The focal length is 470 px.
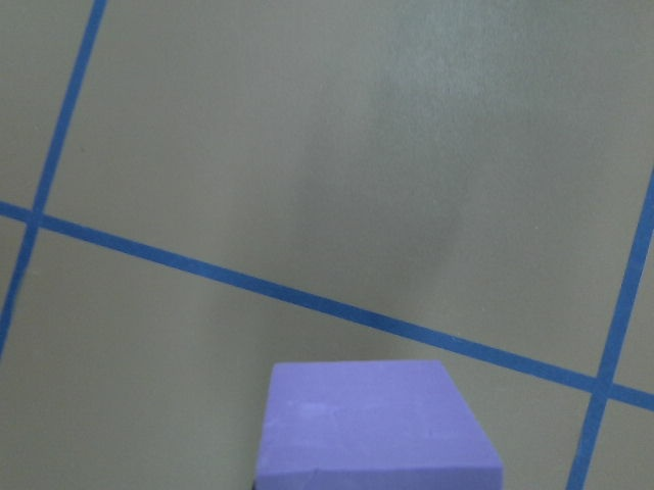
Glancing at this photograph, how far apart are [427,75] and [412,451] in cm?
26.8

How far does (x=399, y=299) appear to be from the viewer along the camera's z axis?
0.314m

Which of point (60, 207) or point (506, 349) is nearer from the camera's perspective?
point (506, 349)

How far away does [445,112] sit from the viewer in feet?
1.037

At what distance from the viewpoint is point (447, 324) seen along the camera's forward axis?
310 mm

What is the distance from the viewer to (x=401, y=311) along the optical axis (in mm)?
313

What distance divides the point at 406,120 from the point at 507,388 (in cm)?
18.8

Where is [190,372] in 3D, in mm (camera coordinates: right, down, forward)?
(-94, 89, 325)

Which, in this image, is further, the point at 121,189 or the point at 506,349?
the point at 121,189

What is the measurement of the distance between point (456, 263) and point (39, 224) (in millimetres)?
296

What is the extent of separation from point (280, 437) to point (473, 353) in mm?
221

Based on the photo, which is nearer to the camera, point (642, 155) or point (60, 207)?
point (642, 155)

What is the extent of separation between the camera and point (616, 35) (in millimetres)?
308

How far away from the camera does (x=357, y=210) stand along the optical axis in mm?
319

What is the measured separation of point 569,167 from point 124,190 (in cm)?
30.4

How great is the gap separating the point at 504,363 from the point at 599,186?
0.131m

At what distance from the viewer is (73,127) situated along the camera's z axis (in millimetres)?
341

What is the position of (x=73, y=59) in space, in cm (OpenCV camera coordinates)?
(-18.6, -13.4, 34.3)

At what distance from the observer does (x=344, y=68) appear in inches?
12.75

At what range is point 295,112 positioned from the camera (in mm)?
326

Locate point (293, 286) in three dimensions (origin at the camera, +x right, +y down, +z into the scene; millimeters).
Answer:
(-23, 29, 321)
